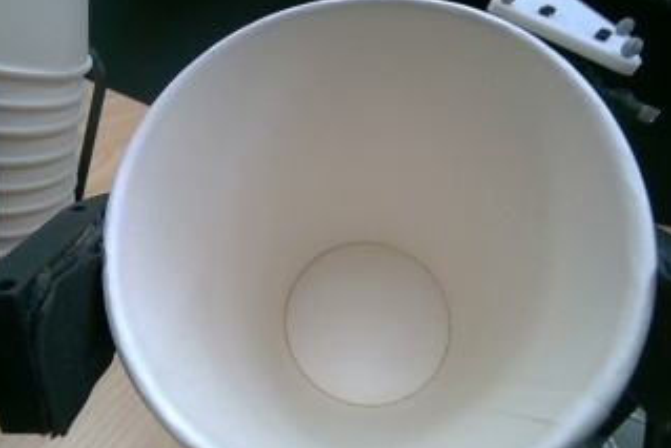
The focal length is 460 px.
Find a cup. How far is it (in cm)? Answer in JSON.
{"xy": [369, 215], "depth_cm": 11.9}
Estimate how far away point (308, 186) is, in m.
0.11
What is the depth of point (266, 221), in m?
0.11
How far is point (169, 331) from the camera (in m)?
0.08
